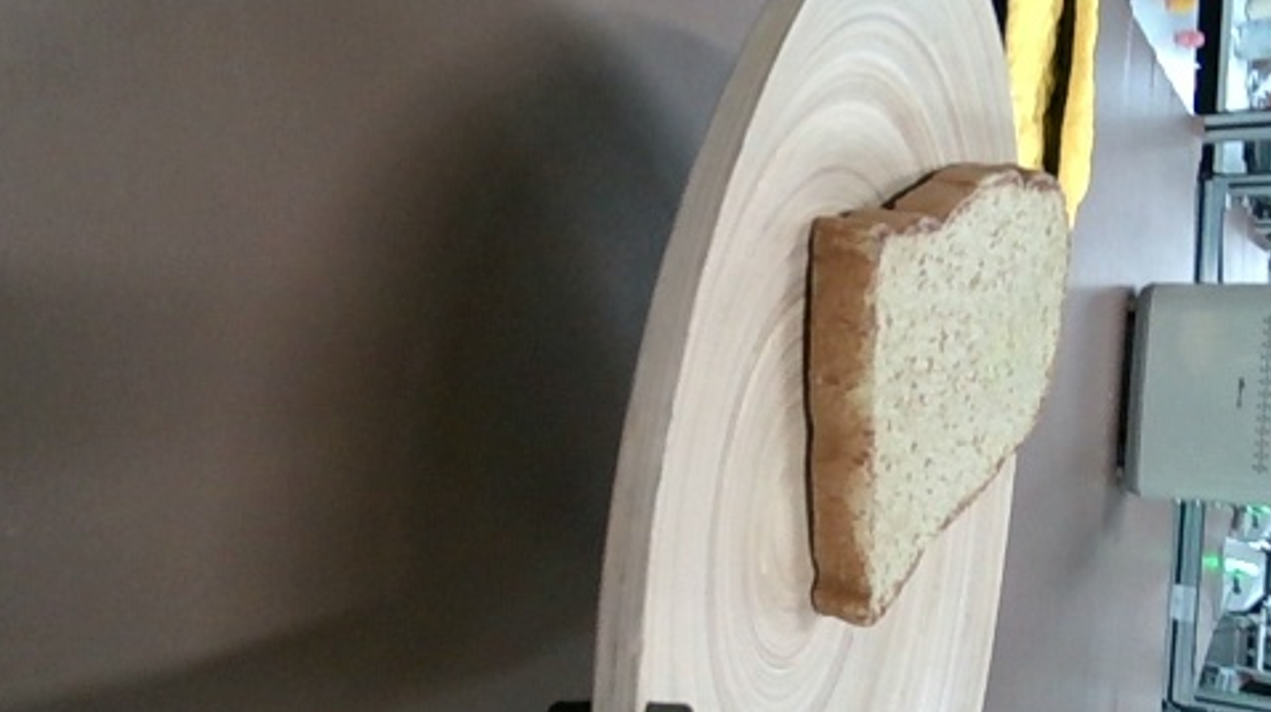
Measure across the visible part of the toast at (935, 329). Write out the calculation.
Actual span ≈ 9.9 cm
Edge pixels: (935, 171), (935, 540)
Span in the image = 540 - 171 = 369 px
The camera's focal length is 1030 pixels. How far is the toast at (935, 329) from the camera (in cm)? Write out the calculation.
Depth = focal length × actual span / span in the image = 1030 × 9.9 / 369 = 27.6 cm
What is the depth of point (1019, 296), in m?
0.292
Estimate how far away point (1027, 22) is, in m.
0.648
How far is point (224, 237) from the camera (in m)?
0.198
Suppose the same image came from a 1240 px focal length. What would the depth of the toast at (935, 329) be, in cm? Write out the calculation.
Depth = focal length × actual span / span in the image = 1240 × 9.9 / 369 = 33.3 cm
